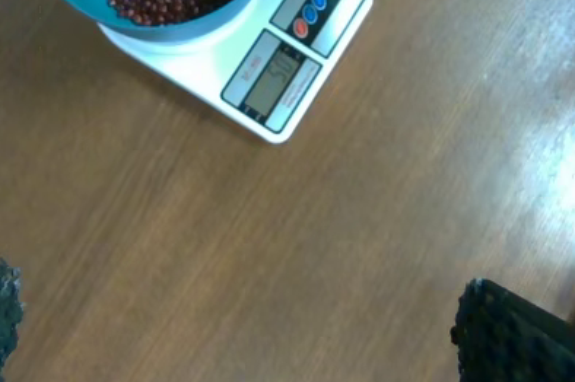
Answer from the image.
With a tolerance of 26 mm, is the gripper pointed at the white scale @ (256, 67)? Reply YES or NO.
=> NO
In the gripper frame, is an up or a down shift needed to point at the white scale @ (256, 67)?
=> down
